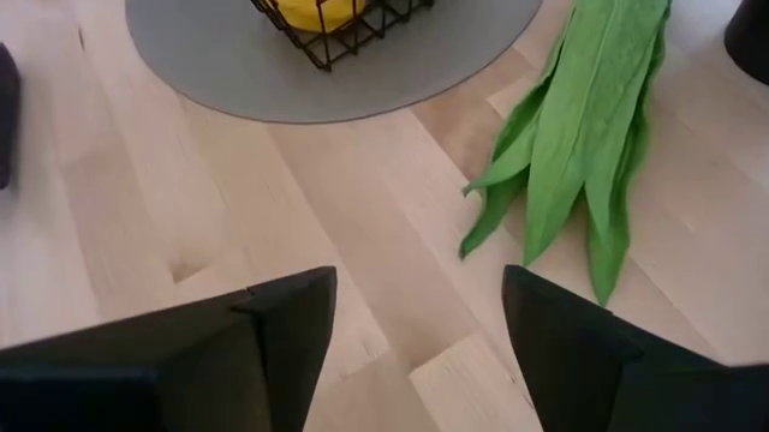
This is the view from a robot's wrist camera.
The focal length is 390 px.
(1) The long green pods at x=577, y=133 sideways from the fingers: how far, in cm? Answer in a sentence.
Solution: To line the gripper up with the long green pods at x=577, y=133, it needs to move 9.4 cm to the right.
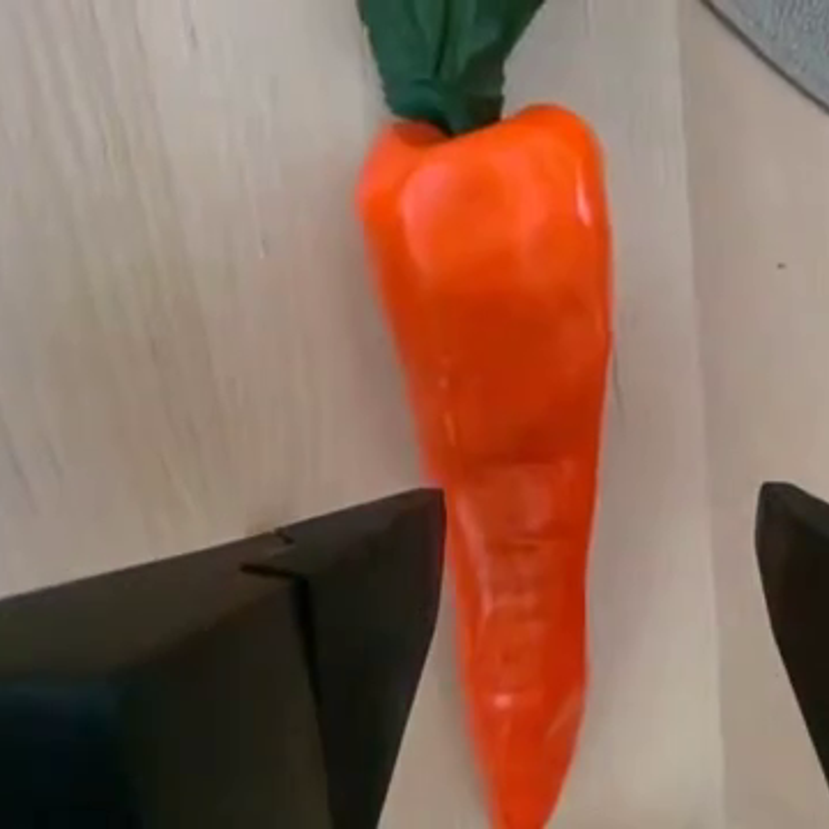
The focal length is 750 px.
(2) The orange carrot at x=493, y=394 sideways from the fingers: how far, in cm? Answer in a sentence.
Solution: To line the gripper up with the orange carrot at x=493, y=394, it needs to move 1.3 cm to the left.
